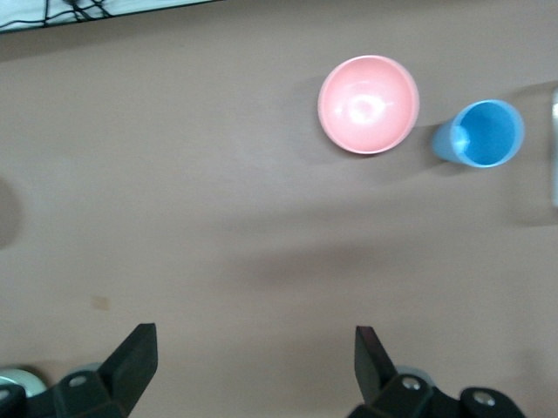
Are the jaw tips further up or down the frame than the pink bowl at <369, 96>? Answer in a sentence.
The jaw tips are further down in the frame.

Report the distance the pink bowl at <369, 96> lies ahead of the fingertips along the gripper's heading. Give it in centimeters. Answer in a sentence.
The along-axis distance from the fingertips to the pink bowl at <369, 96> works out to 36.7 centimeters.

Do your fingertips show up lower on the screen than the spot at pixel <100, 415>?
No.

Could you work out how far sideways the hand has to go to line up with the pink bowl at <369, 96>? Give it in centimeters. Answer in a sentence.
The arm's lateral step to align the jaws with the pink bowl at <369, 96> is 14.7 centimeters right.

